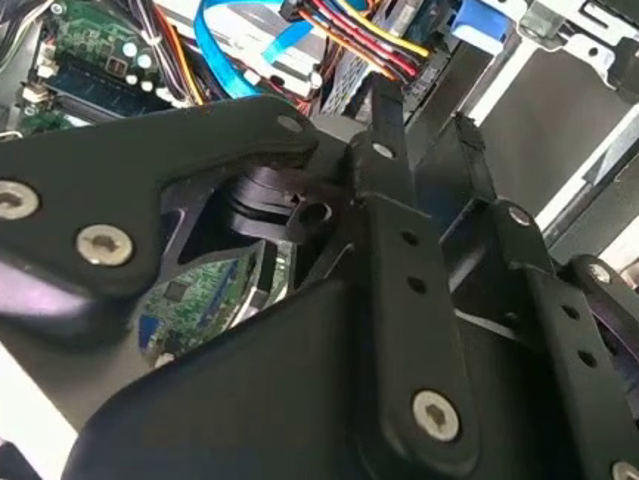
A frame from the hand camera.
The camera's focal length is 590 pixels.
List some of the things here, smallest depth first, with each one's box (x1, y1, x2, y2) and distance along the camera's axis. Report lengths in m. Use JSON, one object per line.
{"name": "green circuit board", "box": [18, 106, 72, 136], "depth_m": 0.356}
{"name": "green circuit board", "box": [142, 253, 255, 360], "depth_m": 0.449}

